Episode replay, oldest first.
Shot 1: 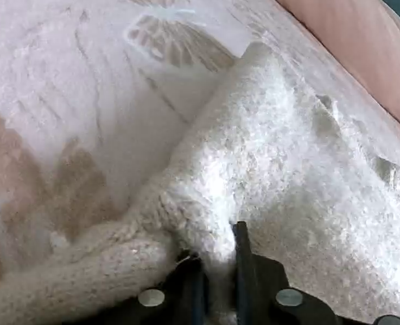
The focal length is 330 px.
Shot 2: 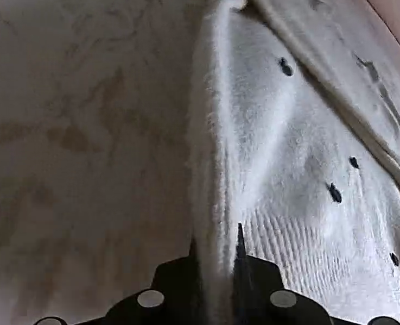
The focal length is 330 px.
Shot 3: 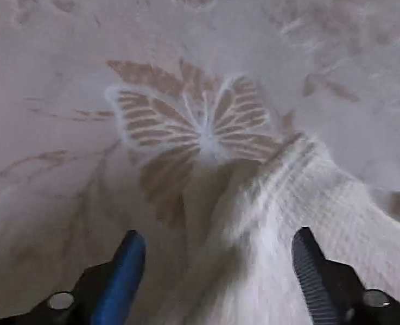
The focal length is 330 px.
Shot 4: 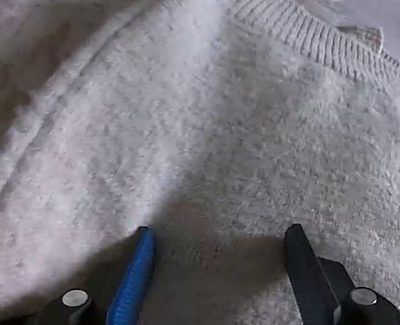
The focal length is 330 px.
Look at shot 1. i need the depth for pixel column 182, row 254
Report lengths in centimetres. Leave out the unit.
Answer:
9.2
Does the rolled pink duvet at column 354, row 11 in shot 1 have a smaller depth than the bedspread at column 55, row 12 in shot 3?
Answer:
No.
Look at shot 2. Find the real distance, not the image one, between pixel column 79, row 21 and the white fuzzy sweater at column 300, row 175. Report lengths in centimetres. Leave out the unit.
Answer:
22.2
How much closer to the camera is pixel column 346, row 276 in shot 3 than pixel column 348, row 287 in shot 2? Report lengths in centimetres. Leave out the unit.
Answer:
19.8
